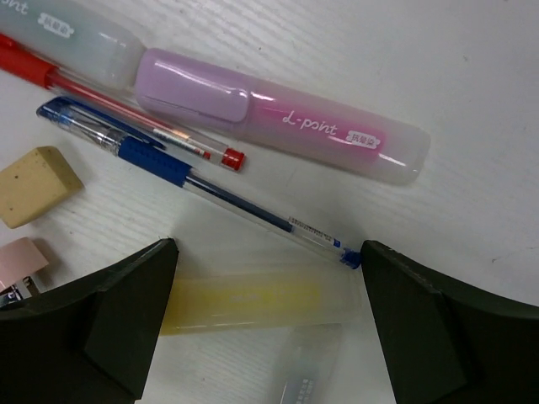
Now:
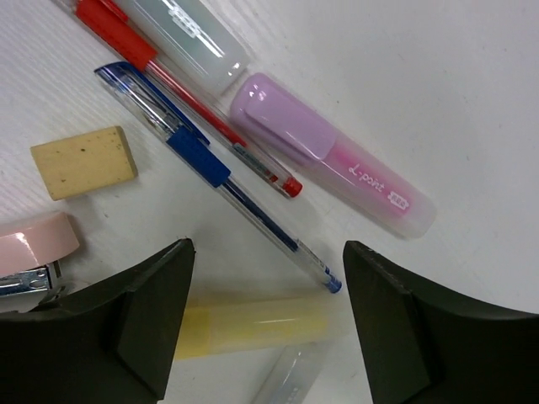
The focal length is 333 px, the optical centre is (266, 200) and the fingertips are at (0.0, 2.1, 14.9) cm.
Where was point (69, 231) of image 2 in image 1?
[35, 252]
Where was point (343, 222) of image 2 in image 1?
[314, 183]
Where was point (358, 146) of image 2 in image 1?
[288, 90]
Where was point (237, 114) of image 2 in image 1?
[143, 99]
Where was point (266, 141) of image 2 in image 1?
[183, 118]
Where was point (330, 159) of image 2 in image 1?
[256, 115]
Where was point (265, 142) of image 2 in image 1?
[183, 119]
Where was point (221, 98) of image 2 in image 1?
[131, 88]
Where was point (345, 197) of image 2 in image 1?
[298, 153]
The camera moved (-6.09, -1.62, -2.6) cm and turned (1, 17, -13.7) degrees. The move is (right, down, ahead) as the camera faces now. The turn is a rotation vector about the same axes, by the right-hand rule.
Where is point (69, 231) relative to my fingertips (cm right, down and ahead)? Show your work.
In image 1: (35, 252)
Lens distortion: small
With the camera's turn undone = (35, 252) rotated by (-1, -17, 13.7) degrees = (-166, 187)
Shift in x = -166 - 69 = -235 px
Pixels from centre = -166 - 266 = -432 px
Depth = (focal length × move right - pixels from centre × move ahead) / shift = (333 × (-6.09) - (-432) × (-2.6)) / (-235) = (-2027.97 - 1123.2) / (-235) = -3151.17 / (-235) = 13.4 cm
Right of the camera = (x - centre x) × depth / focal length = (69 - 266) × 13.4 / 333 = -7.9 cm
Down from the camera = (y - centre y) × depth / focal length = (231 - 200) × 13.4 / 333 = 1.2 cm
From the fingertips = (right, down, depth) - fingertips = (-7.9, 1.2, 13.4) - (0.0, 2.1, 14.9) = (-7.9, -0.9, -1.5) cm
Between the fingers? no
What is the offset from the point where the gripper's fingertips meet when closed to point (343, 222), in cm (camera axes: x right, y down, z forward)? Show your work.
In image 1: (314, 183)
Lens distortion: small
With the camera's turn undone = (314, 183) rotated by (-1, -17, 13.7) degrees = (217, 189)
Shift in x = 217 - 343 = -126 px
Pixels from centre = 217 - 266 = -49 px
Depth = (focal length × move right - pixels from centre × move ahead) / shift = (333 × (-6.09) - (-49) × (-2.6)) / (-126) = (-2027.97 - 127.4) / (-126) = -2155.37 / (-126) = 17.1 cm
Right of the camera = (x - centre x) × depth / focal length = (343 - 266) × 17.1 / 333 = 4.0 cm
Down from the camera = (y - centre y) × depth / focal length = (222 - 200) × 17.1 / 333 = 1.1 cm
From the fingertips = (right, down, depth) - fingertips = (4.0, 1.1, 17.1) - (0.0, 2.1, 14.9) = (4.0, -1.0, 2.2) cm
Between the fingers? no
